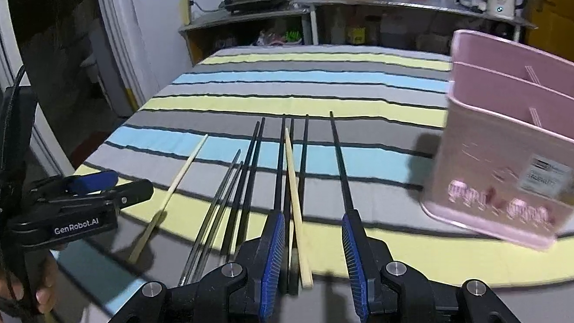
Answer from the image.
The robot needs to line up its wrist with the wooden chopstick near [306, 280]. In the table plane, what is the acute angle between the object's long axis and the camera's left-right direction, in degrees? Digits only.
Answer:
86
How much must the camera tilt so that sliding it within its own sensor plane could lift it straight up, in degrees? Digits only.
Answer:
41
